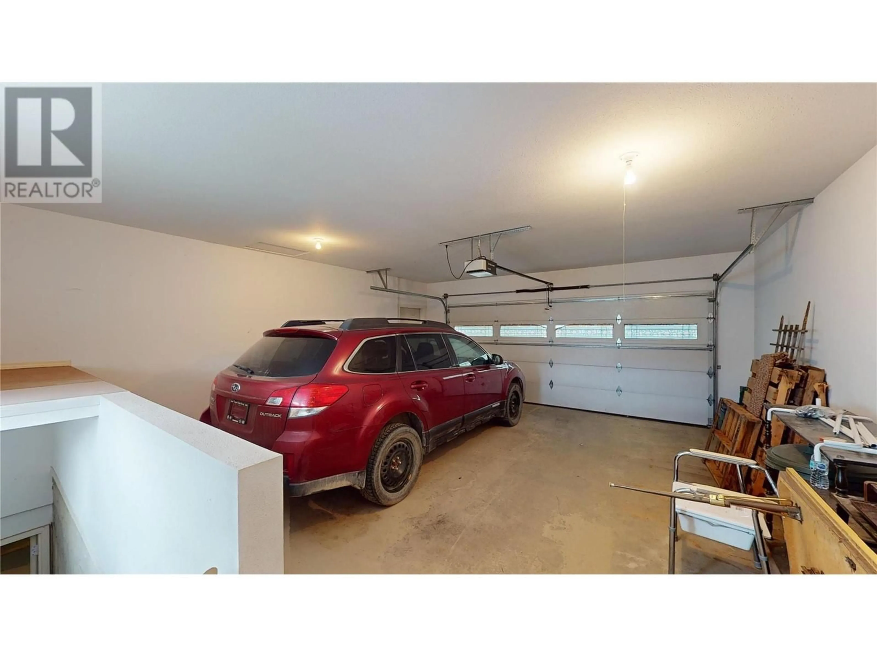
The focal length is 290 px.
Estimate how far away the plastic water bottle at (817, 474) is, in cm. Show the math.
Opposite edges: (822, 459), (822, 489)
Real size ≈ 14.3 cm
Size in the image = 489 - 459 = 30 px
Distance from the camera = focal length · real size / size in the image = 290 · 14.3 / 30 = 138.2 cm
